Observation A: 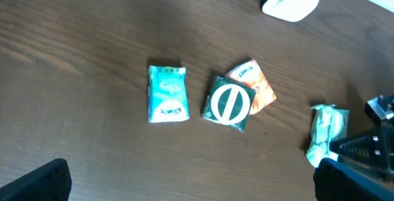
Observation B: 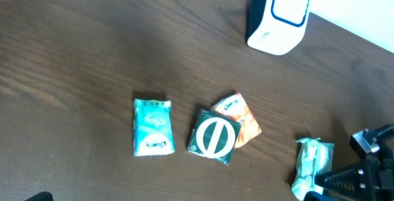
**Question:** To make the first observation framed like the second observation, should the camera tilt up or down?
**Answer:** Up

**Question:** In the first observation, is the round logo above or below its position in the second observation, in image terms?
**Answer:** Above

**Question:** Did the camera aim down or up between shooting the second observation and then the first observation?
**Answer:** Down

